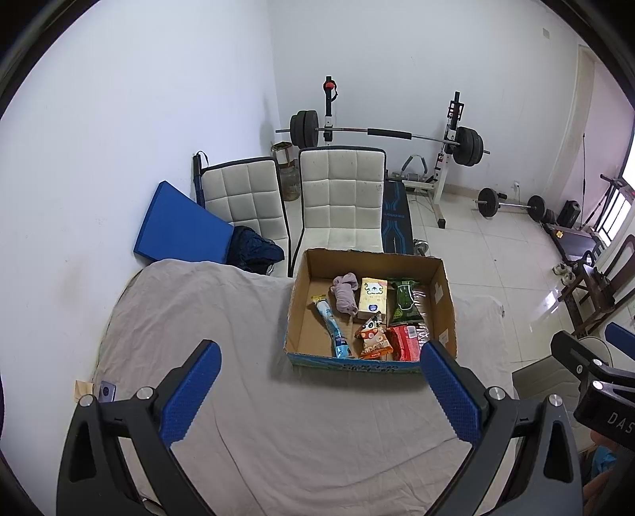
Along the viewing direction, how far away is the cardboard box seen at x=371, y=364? Use meters. Digits only.
Answer:
0.419
Compute the depth of the grey sheet seen at x=190, y=318 in camera coordinates. Use meters. Digits only.
Answer:
0.562
Tell me the distance between the camera and the surface at x=436, y=305. Use meters. Digits only.
Answer:
0.526
